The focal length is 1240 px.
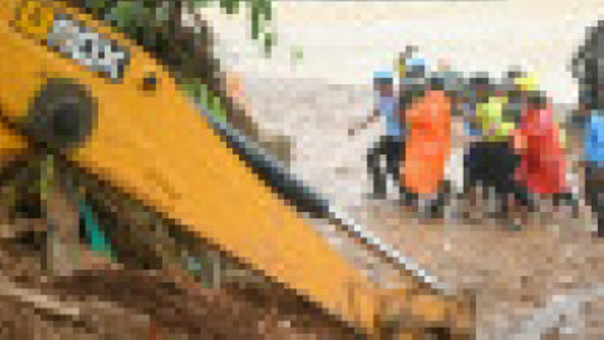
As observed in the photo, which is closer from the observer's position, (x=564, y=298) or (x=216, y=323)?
(x=216, y=323)

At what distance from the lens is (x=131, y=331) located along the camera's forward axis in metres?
4.26

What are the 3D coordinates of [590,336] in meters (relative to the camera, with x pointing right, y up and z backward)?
(2.07, -1.20, -8.81)

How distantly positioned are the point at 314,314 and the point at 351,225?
1136mm

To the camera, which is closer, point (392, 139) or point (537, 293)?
point (537, 293)

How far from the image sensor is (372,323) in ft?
14.2

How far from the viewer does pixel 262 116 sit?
59.4ft

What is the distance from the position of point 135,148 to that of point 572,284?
7.16 metres

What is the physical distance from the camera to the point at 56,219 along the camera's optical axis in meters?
4.31

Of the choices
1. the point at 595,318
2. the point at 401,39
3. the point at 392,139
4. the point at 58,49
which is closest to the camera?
the point at 58,49

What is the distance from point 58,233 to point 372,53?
784 inches

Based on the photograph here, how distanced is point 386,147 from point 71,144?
9.97 meters

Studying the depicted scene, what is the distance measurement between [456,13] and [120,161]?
25.7 meters

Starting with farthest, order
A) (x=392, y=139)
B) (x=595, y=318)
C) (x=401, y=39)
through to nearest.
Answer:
(x=401, y=39)
(x=392, y=139)
(x=595, y=318)

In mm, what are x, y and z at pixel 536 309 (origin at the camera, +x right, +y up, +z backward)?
(1830, -1095, -9623)

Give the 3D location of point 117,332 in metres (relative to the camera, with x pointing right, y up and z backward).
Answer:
(-0.61, -0.54, -4.21)

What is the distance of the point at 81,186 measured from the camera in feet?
14.1

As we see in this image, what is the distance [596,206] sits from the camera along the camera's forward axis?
11850mm

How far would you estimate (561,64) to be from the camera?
73.7 ft

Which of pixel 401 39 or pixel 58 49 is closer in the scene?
pixel 58 49

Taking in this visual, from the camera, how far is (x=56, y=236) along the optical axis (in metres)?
4.40

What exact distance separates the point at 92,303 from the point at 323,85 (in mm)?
16576

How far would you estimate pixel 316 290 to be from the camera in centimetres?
417
